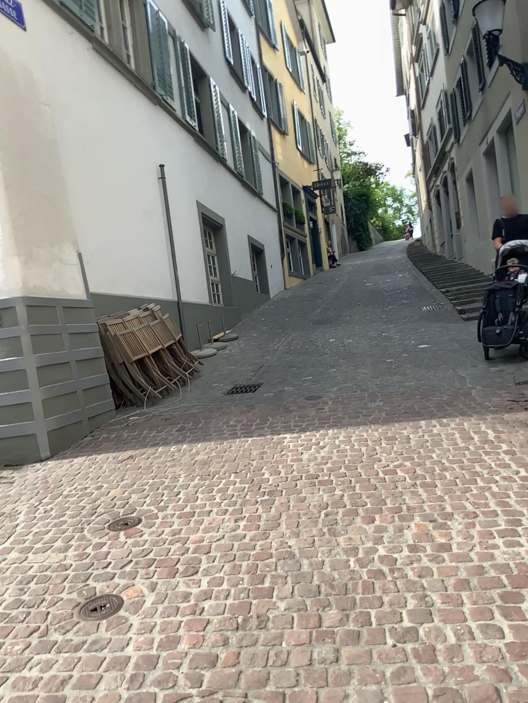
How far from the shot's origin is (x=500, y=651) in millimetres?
1992

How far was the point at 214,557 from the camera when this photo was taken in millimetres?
2803

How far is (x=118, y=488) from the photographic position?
3793 mm

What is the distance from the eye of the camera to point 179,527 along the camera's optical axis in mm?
3166

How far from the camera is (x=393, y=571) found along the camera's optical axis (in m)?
2.52

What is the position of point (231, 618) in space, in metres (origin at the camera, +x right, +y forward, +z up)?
(-0.13, 2.32, -1.08)

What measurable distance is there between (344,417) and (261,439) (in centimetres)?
80

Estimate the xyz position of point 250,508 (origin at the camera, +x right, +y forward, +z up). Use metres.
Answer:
(-0.07, 3.30, -0.93)

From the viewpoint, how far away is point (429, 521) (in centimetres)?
291

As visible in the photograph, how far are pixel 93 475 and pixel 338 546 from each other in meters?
2.04

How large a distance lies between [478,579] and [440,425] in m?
2.06

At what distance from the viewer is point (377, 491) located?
3.34 metres

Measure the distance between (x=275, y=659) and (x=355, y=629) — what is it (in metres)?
0.32

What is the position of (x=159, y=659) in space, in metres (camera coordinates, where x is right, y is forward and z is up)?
(-0.37, 2.13, -1.15)

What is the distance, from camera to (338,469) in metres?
3.73

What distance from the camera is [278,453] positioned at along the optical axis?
4145 mm
